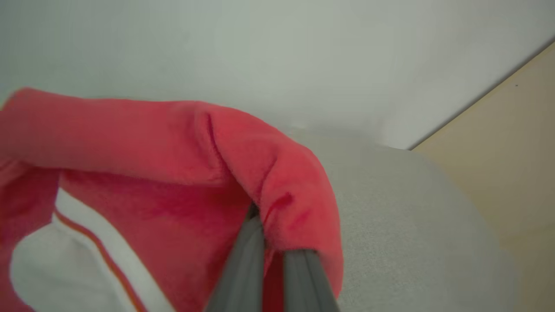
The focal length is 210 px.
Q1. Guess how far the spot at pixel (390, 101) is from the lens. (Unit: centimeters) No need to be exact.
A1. About 69 cm

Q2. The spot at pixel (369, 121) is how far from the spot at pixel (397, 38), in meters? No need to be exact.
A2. About 0.28 m

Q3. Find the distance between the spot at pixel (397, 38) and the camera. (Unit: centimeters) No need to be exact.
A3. About 51 cm

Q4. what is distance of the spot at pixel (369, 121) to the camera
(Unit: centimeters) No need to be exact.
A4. About 74 cm

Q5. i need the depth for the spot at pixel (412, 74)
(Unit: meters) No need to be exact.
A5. About 0.61 m

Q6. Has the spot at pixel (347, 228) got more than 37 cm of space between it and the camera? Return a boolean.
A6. False

